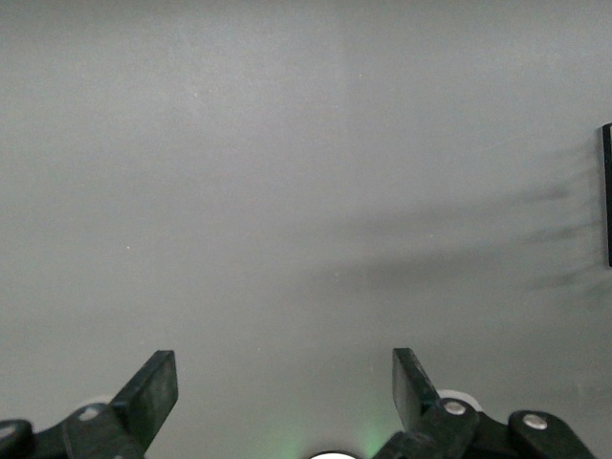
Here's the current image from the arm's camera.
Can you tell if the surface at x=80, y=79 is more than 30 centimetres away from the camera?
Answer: yes
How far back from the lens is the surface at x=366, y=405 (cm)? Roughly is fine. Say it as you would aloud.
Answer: sixty-four centimetres
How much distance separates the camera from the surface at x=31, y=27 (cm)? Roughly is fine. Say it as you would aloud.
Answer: forty-nine centimetres
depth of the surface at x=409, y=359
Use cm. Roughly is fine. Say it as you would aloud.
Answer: fourteen centimetres
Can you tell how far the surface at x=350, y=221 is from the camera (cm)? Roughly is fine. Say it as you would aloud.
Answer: fifty-six centimetres
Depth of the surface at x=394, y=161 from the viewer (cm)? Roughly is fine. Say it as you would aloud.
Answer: fifty-four centimetres
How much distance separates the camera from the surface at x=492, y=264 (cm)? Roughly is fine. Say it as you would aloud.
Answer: fifty-eight centimetres
